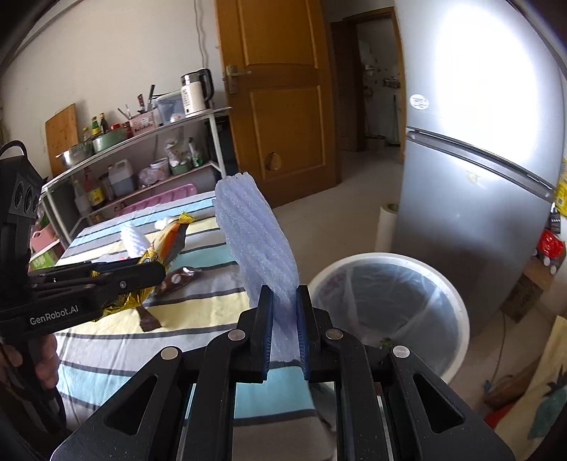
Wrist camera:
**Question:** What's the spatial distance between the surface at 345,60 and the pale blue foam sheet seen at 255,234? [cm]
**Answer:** 300.7 cm

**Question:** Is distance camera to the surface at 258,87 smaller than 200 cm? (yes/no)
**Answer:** yes

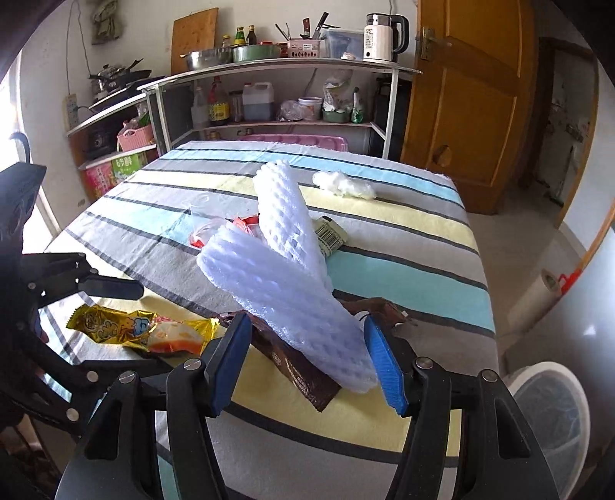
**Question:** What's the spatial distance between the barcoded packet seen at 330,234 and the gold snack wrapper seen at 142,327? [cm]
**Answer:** 16.7 cm

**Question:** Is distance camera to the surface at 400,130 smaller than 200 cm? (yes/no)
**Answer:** yes

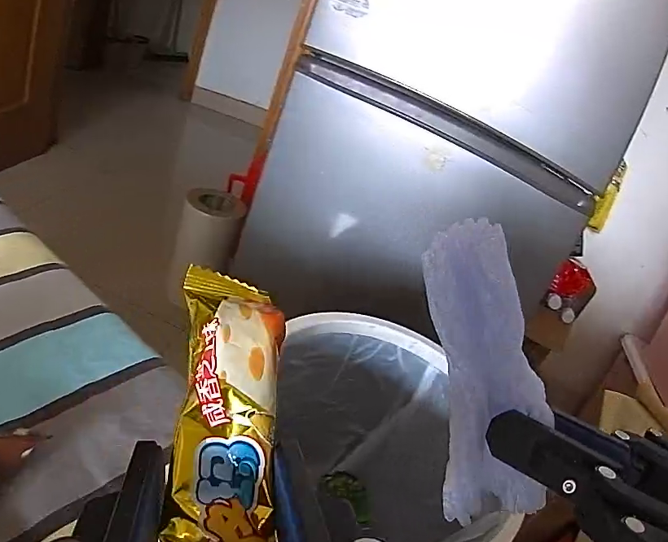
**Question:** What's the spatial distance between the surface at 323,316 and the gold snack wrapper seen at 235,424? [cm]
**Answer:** 31.2 cm

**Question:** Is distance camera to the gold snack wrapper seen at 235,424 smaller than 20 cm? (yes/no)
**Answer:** yes

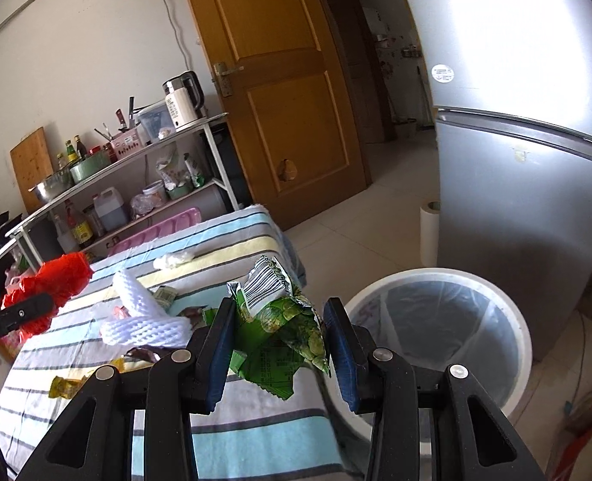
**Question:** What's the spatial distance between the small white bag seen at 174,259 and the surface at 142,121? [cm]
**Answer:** 101.7 cm

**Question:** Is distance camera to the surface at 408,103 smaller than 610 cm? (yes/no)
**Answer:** yes

